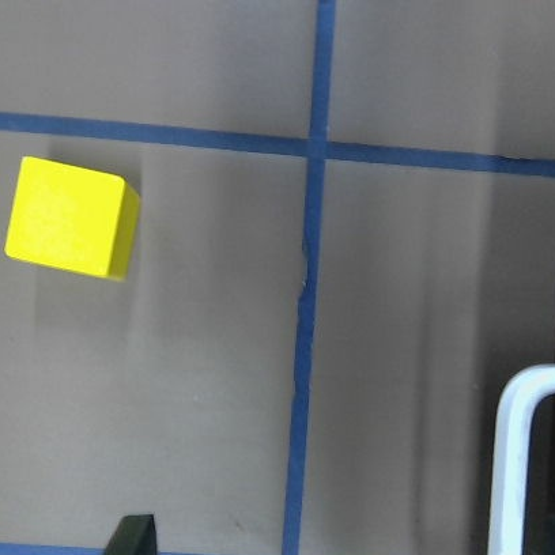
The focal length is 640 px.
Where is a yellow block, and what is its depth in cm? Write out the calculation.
Location: (72, 214)
Endpoints: (13, 205), (134, 232)
Size in pixels = √((134 − 13)² + (232 − 205)²) = 124 px
Physical size ≈ 6.2 cm
Depth = focal length × physical size ÷ size in pixels = 640 × 6.2 ÷ 124 = 32.0 cm
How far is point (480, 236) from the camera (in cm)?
37.5
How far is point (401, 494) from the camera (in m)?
0.380
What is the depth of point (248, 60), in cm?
36.3
